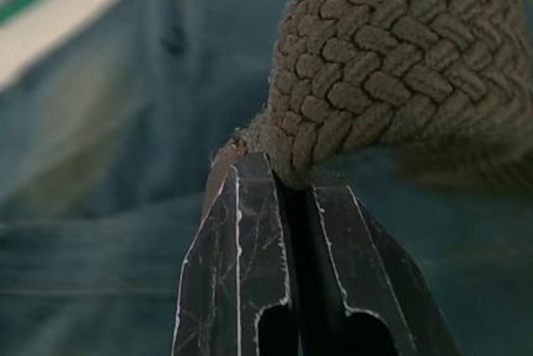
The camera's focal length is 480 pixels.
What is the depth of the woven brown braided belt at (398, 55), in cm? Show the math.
Physical size ≈ 3.9 cm
Endpoints: (273, 65), (529, 46)
Size in pixels = sqrt((529 - 273)^2 + (65 - 46)^2) = 257 px
Depth = focal length * physical size / size in pixels = 480 * 3.9 / 257 = 7.3 cm
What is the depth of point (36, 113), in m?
0.392
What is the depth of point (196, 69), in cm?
29.0
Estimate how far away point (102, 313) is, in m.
0.227
